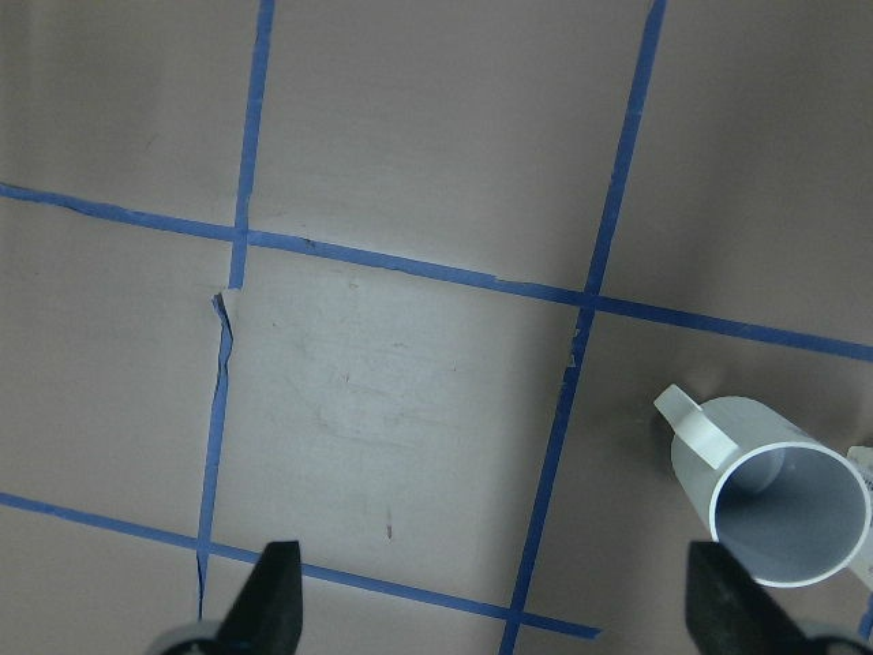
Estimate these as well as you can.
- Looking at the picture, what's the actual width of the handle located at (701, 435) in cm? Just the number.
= 1.8
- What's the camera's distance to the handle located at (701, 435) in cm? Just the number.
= 34.7
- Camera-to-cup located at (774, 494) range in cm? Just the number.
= 41.6
